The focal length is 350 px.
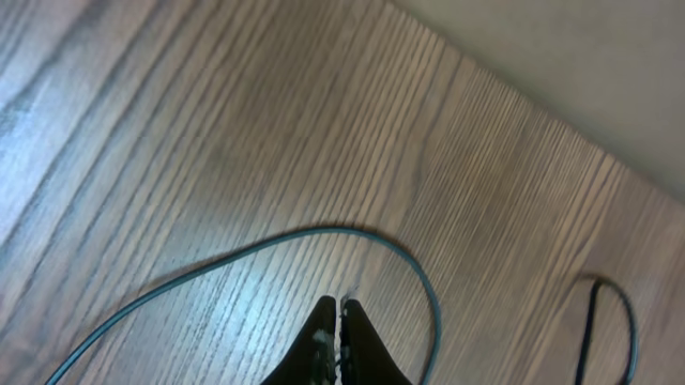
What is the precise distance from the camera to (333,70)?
7.97 inches

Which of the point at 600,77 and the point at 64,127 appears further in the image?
the point at 600,77

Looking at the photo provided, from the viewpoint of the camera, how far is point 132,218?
7.12 inches

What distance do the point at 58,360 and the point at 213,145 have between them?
137 mm

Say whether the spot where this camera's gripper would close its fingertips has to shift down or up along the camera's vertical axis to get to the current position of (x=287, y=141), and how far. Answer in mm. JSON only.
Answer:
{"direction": "up", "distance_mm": 63}

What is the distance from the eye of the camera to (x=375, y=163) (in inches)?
8.52

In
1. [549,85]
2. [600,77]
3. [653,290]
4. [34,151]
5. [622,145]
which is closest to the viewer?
[34,151]

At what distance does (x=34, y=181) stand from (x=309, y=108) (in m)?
0.141

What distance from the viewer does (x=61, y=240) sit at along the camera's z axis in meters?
0.173

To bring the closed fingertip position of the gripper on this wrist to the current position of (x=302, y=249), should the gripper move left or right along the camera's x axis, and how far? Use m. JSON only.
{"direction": "left", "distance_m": 0.024}

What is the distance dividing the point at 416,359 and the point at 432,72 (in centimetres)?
19.5

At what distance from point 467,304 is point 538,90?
15.8cm

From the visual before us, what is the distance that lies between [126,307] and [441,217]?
0.631 feet

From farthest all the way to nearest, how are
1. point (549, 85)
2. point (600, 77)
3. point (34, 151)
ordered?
point (549, 85) → point (600, 77) → point (34, 151)

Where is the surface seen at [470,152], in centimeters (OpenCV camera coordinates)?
(8.6, -2.8, 23.5)

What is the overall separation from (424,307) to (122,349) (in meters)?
0.183

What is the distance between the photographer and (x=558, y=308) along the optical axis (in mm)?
276

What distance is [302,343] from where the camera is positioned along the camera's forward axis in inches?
2.68

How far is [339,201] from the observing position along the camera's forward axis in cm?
21.3

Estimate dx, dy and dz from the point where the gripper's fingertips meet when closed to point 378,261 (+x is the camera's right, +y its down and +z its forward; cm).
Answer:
(2.3, 1.0, 12.9)

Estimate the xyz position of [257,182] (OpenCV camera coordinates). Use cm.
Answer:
(-4.9, -0.6, 19.7)

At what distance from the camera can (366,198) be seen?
21.8cm

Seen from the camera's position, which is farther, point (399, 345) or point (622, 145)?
point (622, 145)

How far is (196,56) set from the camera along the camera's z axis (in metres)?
0.181

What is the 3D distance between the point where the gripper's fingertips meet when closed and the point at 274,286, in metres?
0.120

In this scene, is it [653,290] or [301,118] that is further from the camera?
[653,290]

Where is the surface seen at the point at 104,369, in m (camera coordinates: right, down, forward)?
(-0.129, 0.095, 0.185)
